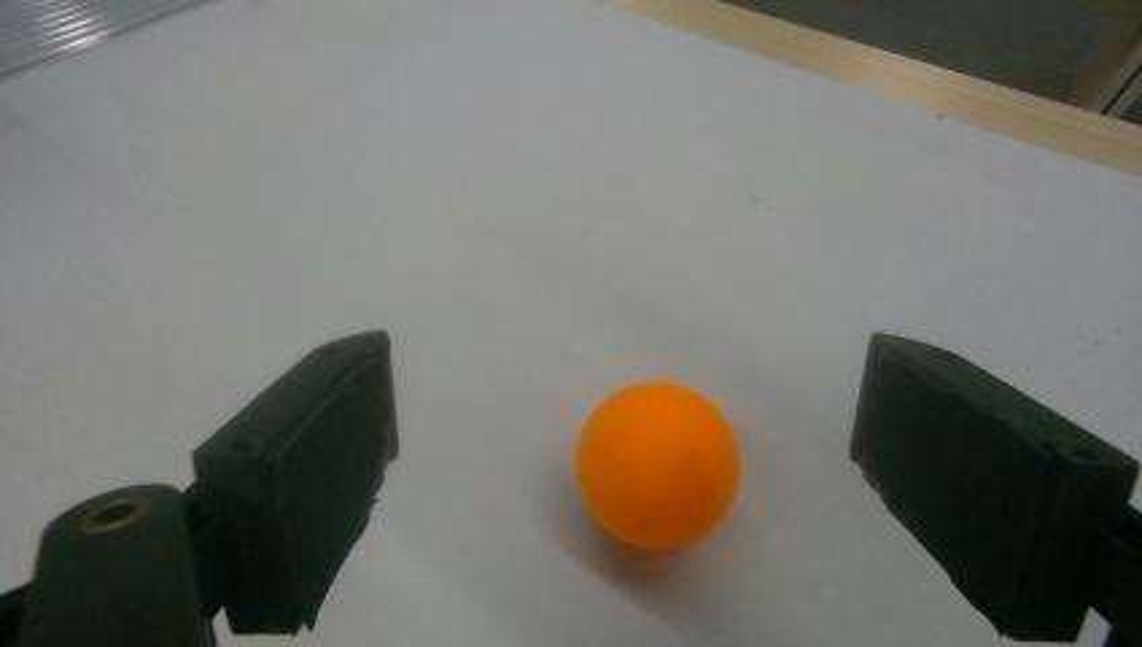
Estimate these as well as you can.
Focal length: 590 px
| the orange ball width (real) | 3.9cm |
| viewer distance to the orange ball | 13.5cm |
